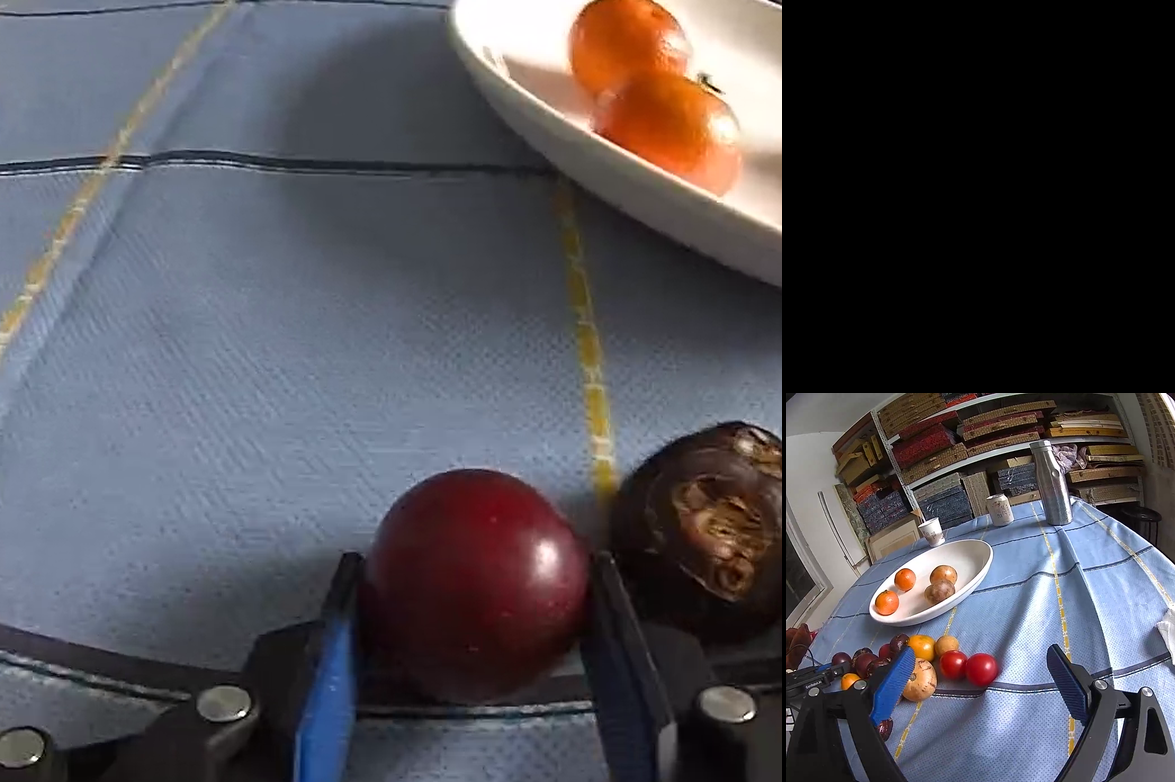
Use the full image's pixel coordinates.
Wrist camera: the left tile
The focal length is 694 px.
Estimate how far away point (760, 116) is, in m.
0.271
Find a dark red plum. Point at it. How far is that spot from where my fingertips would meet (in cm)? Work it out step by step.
Where the fingertips would meet: at (471, 584), depth ~ 13.1 cm
Dark red plum: at (479, 580), depth ~ 10.0 cm
Forward = object depth - fingertip depth = 10.0 - 13.1 = -3.1 cm
Right of the fingertips ~ 0.1 cm
Down from the fingertips ~ -0.9 cm
Straight-line distance = sqrt(forward**2 + right**2 + down**2) = sqrt((-3.1)**2 + 0.1**2 + (-0.9)**2) = 3.2 cm
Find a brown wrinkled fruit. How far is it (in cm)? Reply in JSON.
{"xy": [709, 530], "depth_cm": 12.2}
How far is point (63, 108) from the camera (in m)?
0.228
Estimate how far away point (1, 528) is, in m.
0.125
